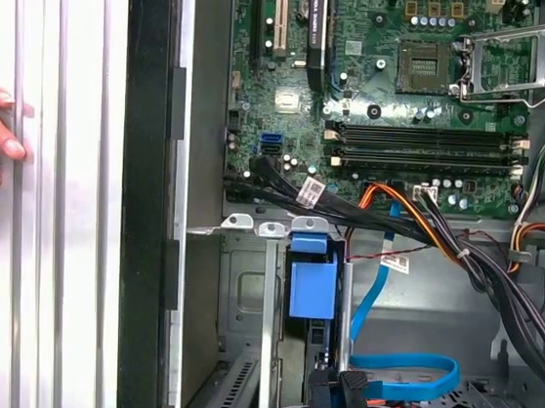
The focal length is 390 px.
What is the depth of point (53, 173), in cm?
34.8
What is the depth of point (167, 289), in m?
0.174
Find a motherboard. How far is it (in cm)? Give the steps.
Location: (344, 85)
Edge pixels: (230, 94), (527, 110)
Apparent size = sqrt((527 - 230)^2 + (110 - 94)^2) = 297 px
True size: about 24.5 cm
Distance from the camera = focal length * true size / apparent size = 390 * 24.5 / 297 = 32.2 cm
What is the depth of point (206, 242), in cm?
29.3
